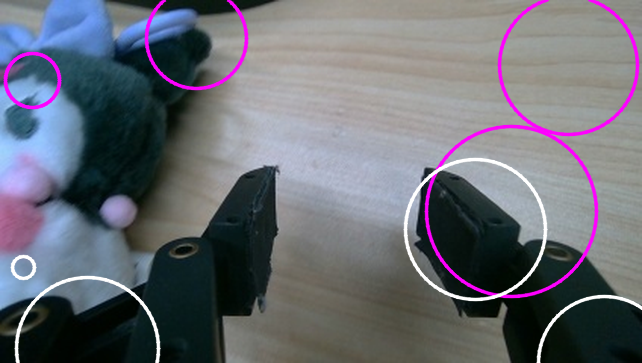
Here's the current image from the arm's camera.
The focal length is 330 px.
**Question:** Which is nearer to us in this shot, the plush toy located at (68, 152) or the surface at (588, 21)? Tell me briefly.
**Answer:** The plush toy located at (68, 152) is in front.

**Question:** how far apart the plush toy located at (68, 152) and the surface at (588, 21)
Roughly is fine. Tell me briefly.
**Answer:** It's about 0.21 metres.

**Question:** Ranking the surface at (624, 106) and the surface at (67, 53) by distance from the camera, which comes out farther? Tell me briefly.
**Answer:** Probably the surface at (624, 106).

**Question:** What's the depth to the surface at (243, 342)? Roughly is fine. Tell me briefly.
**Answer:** About 0.11 metres.

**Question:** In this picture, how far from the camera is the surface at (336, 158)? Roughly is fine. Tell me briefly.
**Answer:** 0.13 metres or so.

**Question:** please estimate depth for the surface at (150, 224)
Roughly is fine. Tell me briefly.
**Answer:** Maybe 0.12 metres.

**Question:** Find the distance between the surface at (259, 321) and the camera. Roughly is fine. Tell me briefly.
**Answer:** Roughly 0.11 metres.

